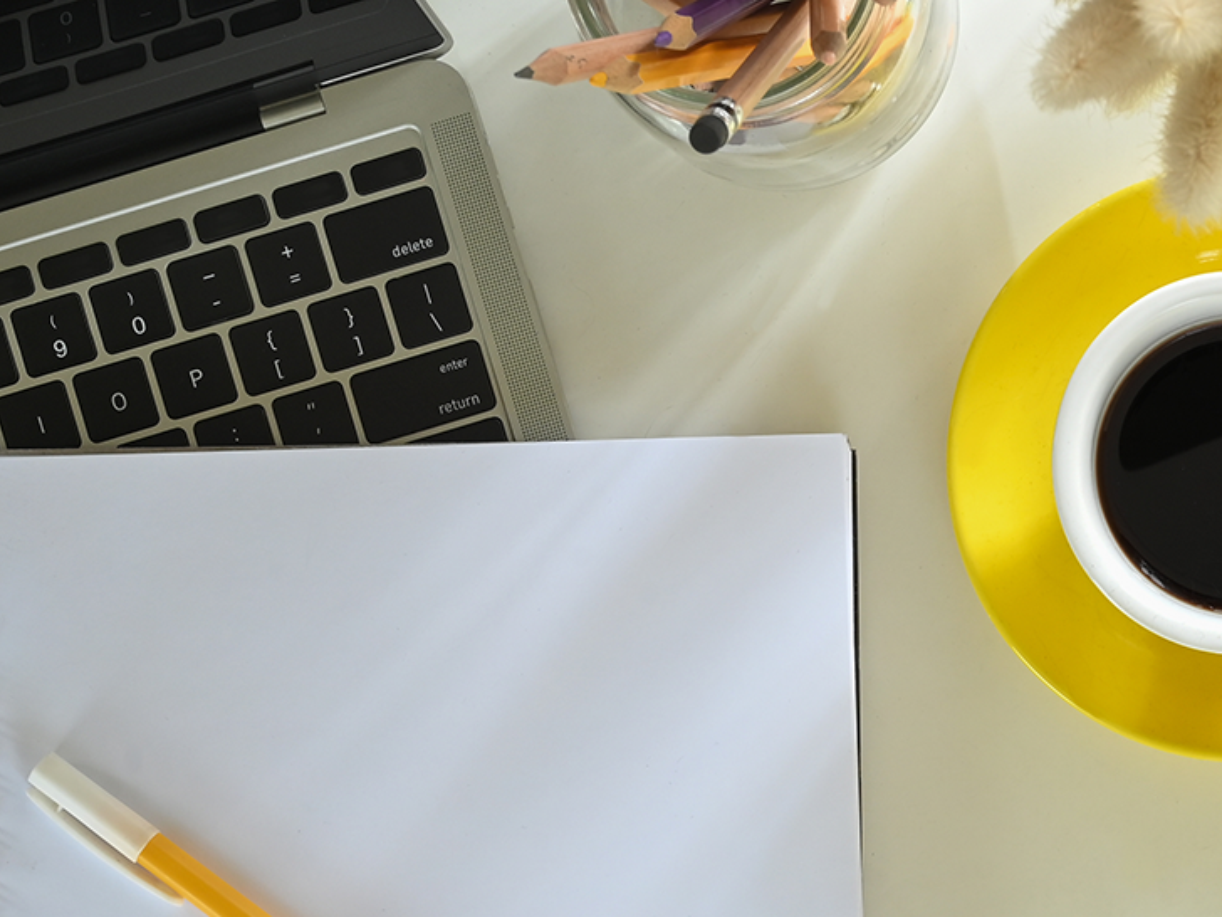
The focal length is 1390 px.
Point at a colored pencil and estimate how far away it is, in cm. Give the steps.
Position in the image: (584, 57)
Endpoints: (514, 74), (658, 32)
Apparent span = √((658 - 514)² + (74 - 32)²) = 150 px
Physical span ≈ 2.8 cm
Distance = focal length × physical span / apparent span = 1390 × 2.8 / 150 = 25.9 cm
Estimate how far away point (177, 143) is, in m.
0.345
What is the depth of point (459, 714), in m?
0.324
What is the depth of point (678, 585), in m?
0.324
